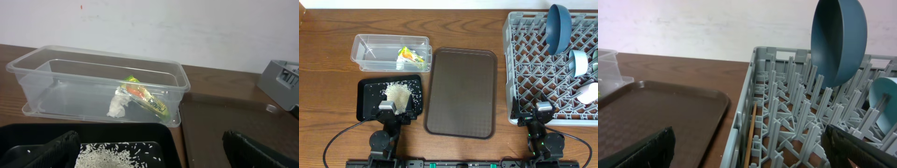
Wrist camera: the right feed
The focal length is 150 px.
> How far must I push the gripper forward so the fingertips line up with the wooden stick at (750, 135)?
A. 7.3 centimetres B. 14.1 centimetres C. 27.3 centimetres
B.
